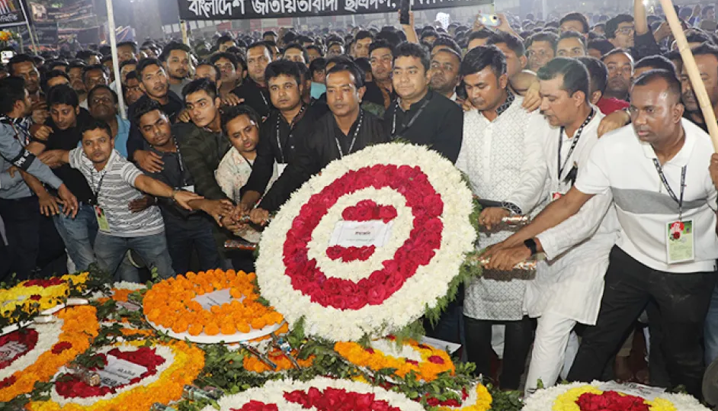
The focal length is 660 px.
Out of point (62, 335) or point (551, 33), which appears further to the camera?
point (551, 33)

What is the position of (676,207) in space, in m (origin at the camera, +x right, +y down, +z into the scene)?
(1.87, 0.01, 3.96)

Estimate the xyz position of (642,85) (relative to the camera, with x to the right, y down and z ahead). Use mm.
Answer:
(1633, -696, 3859)

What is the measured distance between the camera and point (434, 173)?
4099mm

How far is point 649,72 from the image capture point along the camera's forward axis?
12.6ft

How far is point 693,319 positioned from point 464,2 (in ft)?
20.9

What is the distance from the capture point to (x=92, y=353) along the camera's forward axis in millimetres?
4034

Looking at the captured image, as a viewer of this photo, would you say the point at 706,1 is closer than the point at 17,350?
No

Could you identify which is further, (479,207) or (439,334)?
(439,334)

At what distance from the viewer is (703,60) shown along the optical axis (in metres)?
4.72

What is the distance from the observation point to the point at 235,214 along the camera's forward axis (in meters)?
5.12

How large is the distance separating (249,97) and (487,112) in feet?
11.6

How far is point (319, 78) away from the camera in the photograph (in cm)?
817

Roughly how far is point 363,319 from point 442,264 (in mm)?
521

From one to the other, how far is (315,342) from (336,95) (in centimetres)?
197

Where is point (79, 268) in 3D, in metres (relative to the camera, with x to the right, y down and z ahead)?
(-2.86, 0.65, 6.70)

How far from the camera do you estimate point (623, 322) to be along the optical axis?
4329mm

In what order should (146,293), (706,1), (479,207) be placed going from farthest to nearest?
(706,1) > (146,293) > (479,207)

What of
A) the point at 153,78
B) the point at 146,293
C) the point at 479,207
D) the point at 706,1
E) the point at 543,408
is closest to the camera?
the point at 543,408

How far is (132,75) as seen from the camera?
8384 millimetres

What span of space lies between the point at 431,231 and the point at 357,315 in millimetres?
641

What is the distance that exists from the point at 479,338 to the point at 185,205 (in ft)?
8.25

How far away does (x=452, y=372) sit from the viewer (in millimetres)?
3628
